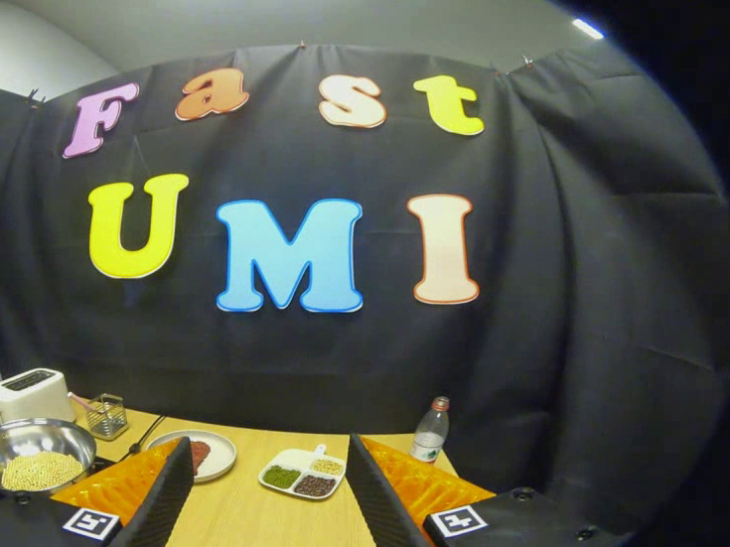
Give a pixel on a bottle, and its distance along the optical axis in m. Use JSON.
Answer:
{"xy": [429, 432], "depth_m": 0.531}

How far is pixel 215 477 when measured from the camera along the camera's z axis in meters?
0.451

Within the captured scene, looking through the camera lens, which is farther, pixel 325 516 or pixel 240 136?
pixel 240 136

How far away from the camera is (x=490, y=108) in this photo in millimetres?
812

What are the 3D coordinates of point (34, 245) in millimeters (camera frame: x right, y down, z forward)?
(-1081, -162, 636)

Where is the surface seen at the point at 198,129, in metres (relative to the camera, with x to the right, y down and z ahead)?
(-0.429, -0.486, 0.732)

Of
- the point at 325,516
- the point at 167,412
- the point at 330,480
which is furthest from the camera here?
the point at 167,412

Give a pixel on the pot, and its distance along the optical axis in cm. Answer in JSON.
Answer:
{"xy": [32, 450], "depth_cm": 26.0}

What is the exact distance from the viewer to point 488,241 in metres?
0.796

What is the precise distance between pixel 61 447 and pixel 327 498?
557 mm

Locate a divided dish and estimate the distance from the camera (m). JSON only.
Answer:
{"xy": [301, 473], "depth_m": 0.528}

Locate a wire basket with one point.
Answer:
(109, 417)

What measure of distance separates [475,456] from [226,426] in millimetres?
746

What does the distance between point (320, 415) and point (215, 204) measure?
68.0 cm

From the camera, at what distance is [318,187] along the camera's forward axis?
29.85 inches

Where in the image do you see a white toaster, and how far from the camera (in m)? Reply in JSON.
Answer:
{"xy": [30, 396], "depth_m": 0.354}

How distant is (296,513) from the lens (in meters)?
0.402

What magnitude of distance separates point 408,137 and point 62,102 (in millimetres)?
1344

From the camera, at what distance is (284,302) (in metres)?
0.735

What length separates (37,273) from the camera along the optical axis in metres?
0.635

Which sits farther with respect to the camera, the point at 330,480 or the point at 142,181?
the point at 142,181

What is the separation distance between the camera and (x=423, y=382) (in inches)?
30.33
